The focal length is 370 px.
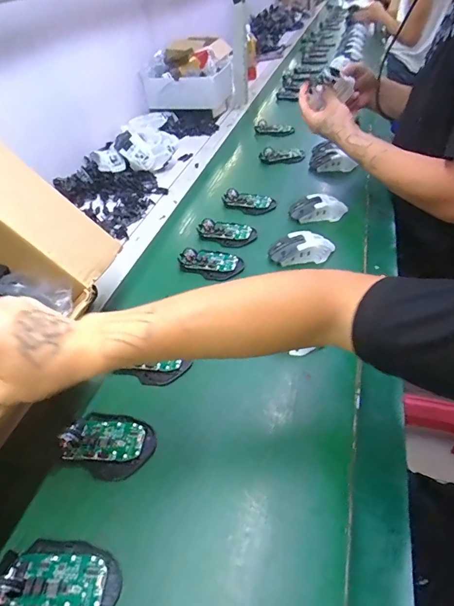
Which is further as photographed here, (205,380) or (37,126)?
(37,126)

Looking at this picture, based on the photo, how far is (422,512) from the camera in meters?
0.525

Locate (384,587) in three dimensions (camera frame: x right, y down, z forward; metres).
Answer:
(0.136, 0.245, 0.323)

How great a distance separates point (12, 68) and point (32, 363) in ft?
3.214

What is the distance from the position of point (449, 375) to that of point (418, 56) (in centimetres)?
209.2

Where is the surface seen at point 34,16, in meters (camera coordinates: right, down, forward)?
(-0.461, -0.685, 0.897)

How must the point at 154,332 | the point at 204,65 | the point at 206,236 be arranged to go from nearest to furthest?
the point at 154,332, the point at 206,236, the point at 204,65

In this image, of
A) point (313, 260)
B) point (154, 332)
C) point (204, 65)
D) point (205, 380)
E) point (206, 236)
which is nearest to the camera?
point (154, 332)

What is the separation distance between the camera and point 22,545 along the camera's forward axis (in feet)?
1.190

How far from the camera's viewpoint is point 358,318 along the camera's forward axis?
0.290 meters

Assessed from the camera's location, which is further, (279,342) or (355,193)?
(355,193)

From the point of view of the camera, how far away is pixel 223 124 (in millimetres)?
1195

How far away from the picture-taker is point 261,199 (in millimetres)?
801

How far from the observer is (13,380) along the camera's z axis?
0.286 metres

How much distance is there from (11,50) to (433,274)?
3.931 ft

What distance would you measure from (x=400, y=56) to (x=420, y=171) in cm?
157.5

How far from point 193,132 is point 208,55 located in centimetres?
23.9

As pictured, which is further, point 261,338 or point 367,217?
point 367,217

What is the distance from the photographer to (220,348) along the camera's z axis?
0.328 m

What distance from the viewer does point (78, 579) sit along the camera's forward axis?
33.9 cm

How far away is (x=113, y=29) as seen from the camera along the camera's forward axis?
102.6 cm

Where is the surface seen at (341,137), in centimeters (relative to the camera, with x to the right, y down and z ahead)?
(21.8, -31.3, 71.0)

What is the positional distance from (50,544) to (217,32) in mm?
1562
